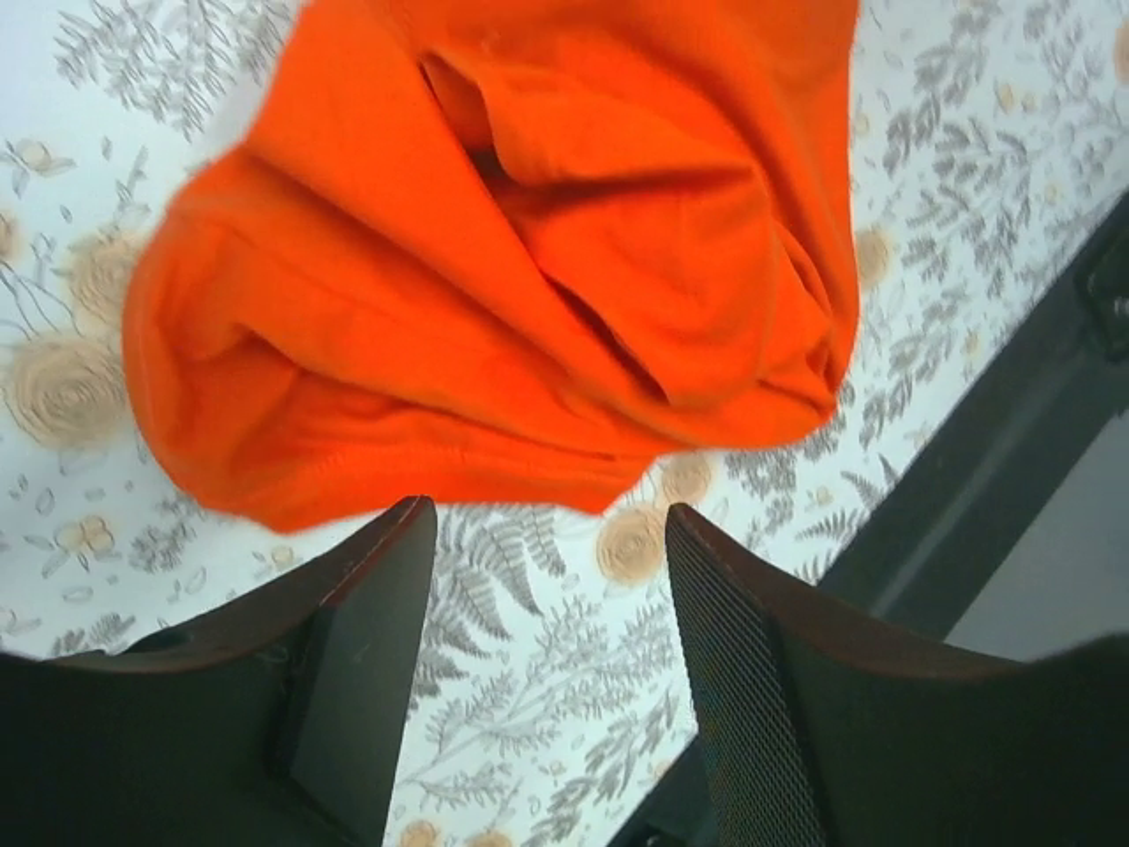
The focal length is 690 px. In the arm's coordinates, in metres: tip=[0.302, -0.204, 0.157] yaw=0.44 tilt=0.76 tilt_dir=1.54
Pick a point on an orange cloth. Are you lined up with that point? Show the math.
Orange cloth: at (519, 247)
Where the gripper would land if lowered straight down: (416, 411)
Gap right in the picture ≈ 0.027 m
Gap up in the picture ≈ 0.059 m
Picture right, in the arm's axes = (cos(yaw), sin(yaw)) = (cos(0.44), sin(0.44)) = (0.905, 0.426)
Picture up, in the arm's axes = (-sin(yaw), cos(yaw)) = (-0.426, 0.905)
Move = gap right × picture right + gap up × picture up = 0.027 × (0.905, 0.426) + 0.059 × (-0.426, 0.905) = (-0.001, 0.065) m
Goal = tip + move = (0.302, -0.204) + (-0.001, 0.065) = (0.301, -0.139) m
Distance to move = √((-0.001)² + 0.065²) = 0.065 m
Lined up (within 0.02 m)? 0.065 ≥ 0.02, so no
